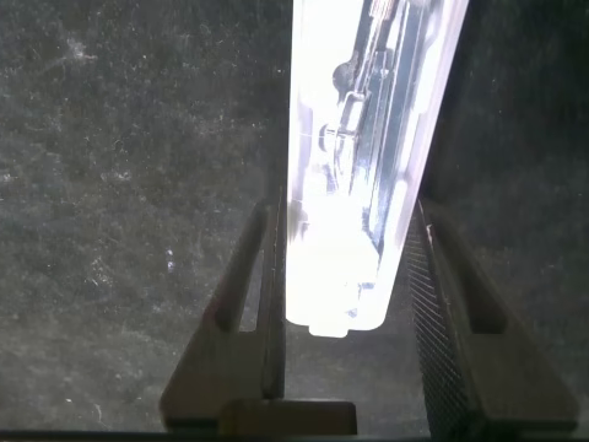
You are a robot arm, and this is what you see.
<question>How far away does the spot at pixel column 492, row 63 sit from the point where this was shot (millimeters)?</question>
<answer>95 millimeters</answer>
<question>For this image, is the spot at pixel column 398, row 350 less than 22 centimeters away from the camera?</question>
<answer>yes</answer>
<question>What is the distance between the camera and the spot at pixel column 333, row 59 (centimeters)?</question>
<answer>9.5 centimeters</answer>
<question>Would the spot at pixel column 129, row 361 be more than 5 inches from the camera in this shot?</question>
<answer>yes</answer>
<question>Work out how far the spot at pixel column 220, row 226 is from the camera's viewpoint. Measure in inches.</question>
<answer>5.2 inches</answer>
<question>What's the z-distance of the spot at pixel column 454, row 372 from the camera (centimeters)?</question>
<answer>7.4 centimeters</answer>
